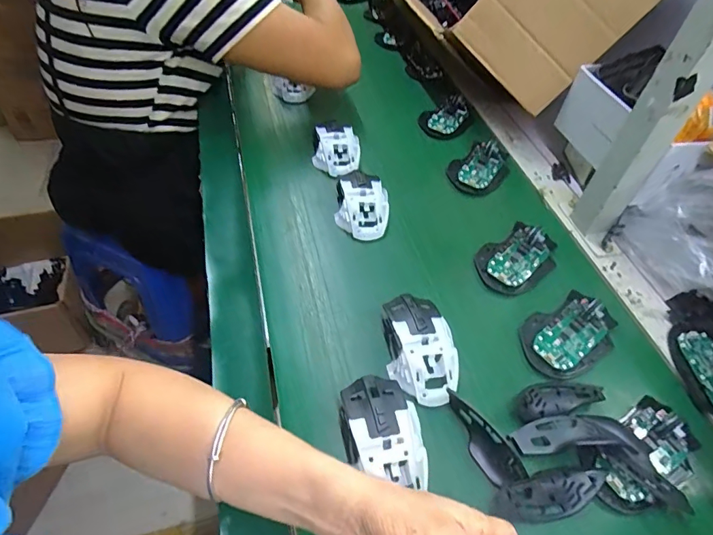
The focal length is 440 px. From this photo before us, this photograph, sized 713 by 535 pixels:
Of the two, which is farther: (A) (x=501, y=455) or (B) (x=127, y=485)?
(B) (x=127, y=485)

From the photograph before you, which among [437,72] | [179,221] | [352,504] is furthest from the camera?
[179,221]

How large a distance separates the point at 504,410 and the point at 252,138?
527 mm

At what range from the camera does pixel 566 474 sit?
0.380 m

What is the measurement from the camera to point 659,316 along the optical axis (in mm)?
501

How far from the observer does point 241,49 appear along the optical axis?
61.0 cm

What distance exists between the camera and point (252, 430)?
0.305 meters

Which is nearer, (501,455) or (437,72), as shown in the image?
(501,455)

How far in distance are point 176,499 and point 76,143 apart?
0.755 metres

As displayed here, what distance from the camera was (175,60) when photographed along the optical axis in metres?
0.618

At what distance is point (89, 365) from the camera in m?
0.326

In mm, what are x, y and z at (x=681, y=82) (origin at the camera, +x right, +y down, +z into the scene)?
(307, -175, 421)

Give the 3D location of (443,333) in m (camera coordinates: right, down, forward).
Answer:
(0.083, 0.063, 0.428)

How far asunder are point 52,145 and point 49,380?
161.4cm

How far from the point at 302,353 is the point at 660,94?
437 millimetres

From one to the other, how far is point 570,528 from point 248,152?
1.961 ft

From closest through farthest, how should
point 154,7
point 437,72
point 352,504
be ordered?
point 352,504 → point 154,7 → point 437,72

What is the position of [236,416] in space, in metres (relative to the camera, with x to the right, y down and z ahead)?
(-0.085, 0.105, 0.316)

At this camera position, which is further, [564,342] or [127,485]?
[127,485]

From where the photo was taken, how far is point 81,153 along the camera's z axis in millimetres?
726

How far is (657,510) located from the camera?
368mm

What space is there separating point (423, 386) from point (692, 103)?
0.382m

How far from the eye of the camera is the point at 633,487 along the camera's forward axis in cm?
37.2
